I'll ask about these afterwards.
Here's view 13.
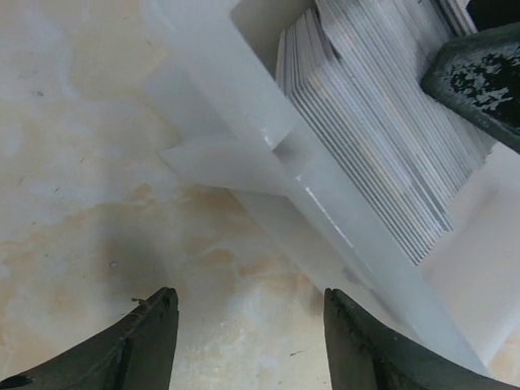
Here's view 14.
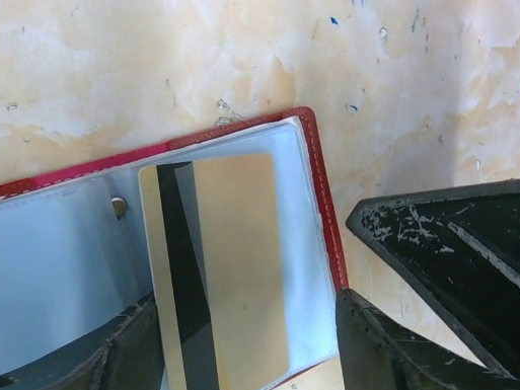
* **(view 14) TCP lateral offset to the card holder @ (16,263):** Left by 7 cm
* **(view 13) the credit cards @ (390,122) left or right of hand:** Right
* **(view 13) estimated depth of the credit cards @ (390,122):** 10 cm
